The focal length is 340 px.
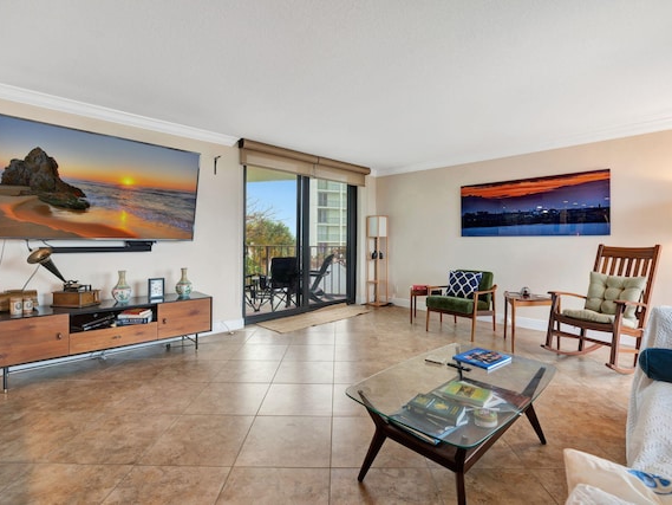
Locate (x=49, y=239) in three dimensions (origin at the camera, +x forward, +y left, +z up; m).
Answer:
(2.82, 2.43, 0.11)

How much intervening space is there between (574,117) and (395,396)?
3.41m

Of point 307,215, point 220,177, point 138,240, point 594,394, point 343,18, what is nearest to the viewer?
point 343,18

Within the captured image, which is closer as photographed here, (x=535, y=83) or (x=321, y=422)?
(x=321, y=422)

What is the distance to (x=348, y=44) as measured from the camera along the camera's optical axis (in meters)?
2.13

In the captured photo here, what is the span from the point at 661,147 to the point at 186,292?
5.07 meters

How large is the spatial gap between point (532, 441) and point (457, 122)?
291cm

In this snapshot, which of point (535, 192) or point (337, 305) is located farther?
point (337, 305)

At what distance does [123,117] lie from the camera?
326 cm

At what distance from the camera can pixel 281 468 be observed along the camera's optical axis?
1.64m

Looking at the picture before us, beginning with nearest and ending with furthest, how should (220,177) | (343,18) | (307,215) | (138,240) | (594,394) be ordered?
1. (343,18)
2. (594,394)
3. (138,240)
4. (220,177)
5. (307,215)

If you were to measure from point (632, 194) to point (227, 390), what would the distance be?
4439mm

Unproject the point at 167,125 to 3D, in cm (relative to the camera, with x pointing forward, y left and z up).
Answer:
(355, 180, 134)

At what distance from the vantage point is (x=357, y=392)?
1630 millimetres

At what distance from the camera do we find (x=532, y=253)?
4310mm

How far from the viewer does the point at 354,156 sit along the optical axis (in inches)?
195

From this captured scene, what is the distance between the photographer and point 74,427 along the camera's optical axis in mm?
1983

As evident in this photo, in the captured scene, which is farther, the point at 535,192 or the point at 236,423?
the point at 535,192

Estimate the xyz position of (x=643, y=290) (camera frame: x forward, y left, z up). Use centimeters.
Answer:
(315, -284, -35)

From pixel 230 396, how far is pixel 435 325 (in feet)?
9.46

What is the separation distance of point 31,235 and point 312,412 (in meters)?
2.69

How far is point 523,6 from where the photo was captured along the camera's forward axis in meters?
1.80

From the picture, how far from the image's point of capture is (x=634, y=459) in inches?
47.7
